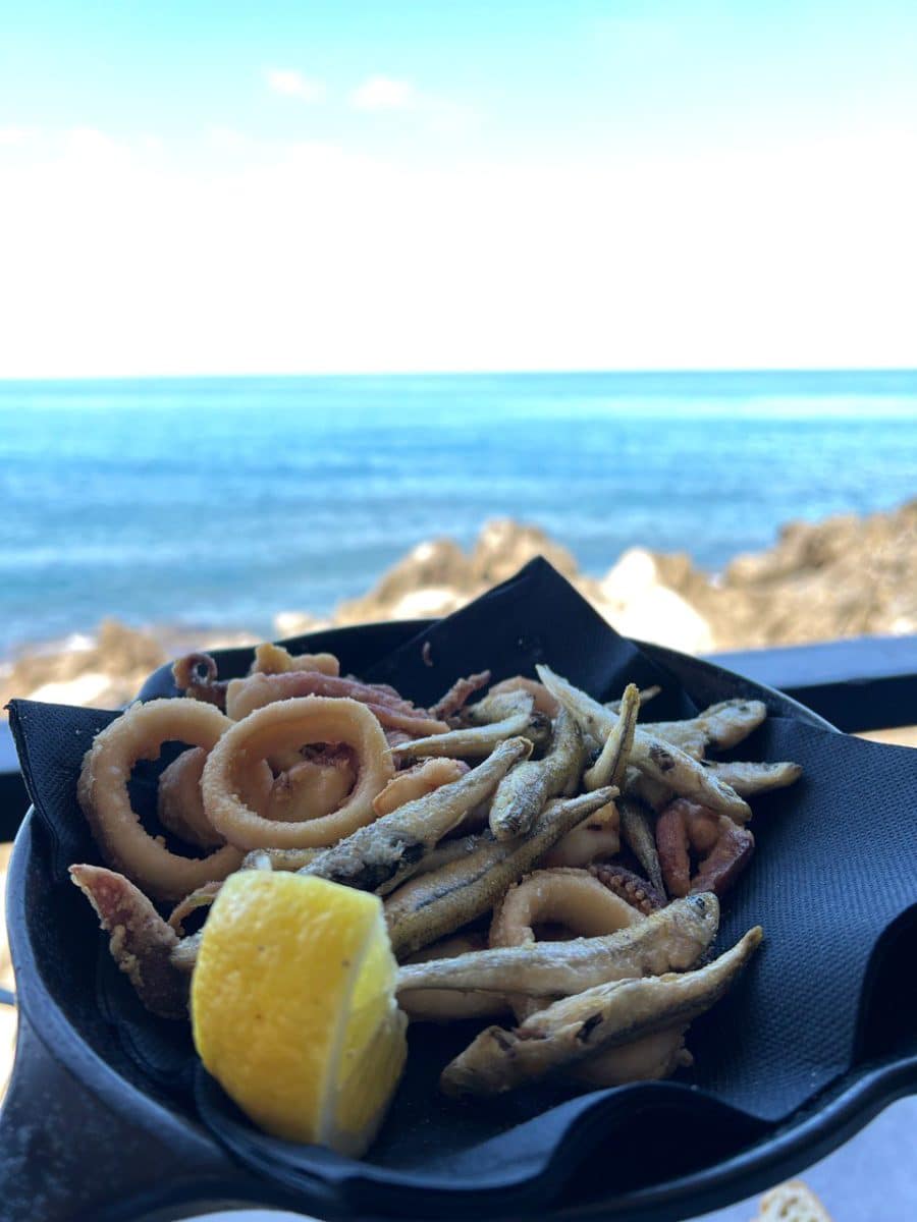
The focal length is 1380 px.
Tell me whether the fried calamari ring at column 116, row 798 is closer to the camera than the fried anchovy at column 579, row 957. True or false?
False.
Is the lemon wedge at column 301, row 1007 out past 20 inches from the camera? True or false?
False.
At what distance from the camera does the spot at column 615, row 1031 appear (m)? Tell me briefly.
The spot at column 615, row 1031 has a depth from the camera of 0.304 meters.
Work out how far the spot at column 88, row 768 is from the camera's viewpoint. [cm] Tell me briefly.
The z-distance from the camera to the spot at column 88, row 768 is 39.4 centimeters.
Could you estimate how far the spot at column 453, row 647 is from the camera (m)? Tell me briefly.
The z-distance from the camera to the spot at column 453, row 647 is 0.529 meters.
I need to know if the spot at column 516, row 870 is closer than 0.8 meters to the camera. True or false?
True.
